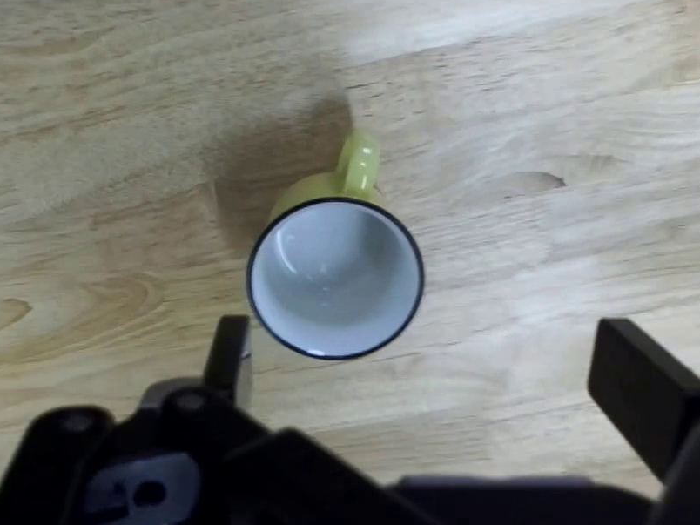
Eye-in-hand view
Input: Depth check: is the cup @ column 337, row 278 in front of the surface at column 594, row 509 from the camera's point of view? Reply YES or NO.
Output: NO
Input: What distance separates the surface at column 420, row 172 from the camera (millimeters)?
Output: 415 mm
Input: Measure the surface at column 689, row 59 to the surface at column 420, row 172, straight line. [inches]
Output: 6.8 in
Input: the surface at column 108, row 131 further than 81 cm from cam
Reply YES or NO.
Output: NO
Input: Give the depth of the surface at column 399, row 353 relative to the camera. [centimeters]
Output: 46.1 cm
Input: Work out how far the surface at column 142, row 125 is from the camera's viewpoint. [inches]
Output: 15.5 in
